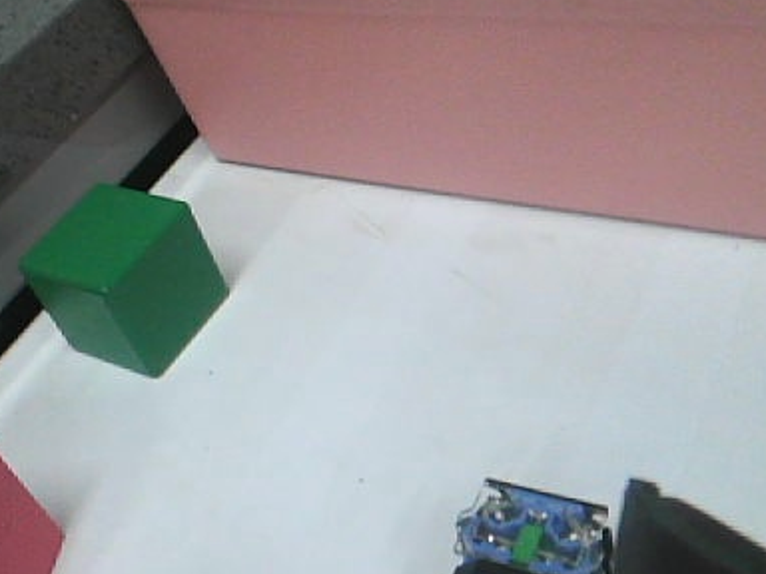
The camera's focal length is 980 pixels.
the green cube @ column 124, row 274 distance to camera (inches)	13.4
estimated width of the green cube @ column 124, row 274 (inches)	2.6
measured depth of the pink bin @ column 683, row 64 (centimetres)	28.0
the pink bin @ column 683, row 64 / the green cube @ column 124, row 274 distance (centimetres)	18.7
